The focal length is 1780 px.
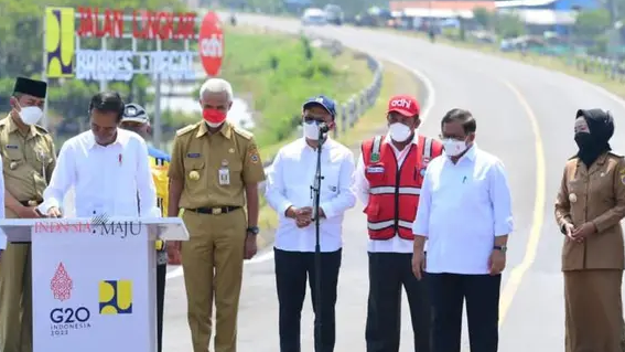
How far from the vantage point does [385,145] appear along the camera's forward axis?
12572 millimetres

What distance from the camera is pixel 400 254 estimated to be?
12570mm

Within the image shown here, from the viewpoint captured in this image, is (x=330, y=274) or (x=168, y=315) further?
(x=168, y=315)

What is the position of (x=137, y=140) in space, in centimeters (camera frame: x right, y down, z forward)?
(-119, -24, 1205)

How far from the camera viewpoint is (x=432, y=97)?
62014mm

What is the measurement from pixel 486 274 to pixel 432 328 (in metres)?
0.56

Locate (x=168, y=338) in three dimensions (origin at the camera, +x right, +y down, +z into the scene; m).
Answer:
(-1.28, 1.44, 15.76)

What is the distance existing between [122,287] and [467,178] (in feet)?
8.68

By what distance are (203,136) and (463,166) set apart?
1.85 metres

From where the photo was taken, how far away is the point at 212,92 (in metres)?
12.3

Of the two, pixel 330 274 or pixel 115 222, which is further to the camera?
pixel 330 274

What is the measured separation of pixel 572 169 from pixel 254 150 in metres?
2.23

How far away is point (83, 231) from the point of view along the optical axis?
10.7 metres

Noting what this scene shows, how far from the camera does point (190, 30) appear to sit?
238ft

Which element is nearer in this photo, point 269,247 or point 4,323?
point 4,323

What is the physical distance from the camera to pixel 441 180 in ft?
39.7

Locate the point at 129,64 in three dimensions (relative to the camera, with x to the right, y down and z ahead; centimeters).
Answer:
(-724, -440, 7025)

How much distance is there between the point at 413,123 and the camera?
1258 centimetres

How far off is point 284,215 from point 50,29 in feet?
188

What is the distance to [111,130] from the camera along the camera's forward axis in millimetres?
11936

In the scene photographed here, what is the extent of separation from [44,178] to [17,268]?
756 millimetres

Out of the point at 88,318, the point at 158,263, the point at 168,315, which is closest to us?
the point at 88,318

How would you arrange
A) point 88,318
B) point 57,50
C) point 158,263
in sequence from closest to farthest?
point 88,318, point 158,263, point 57,50
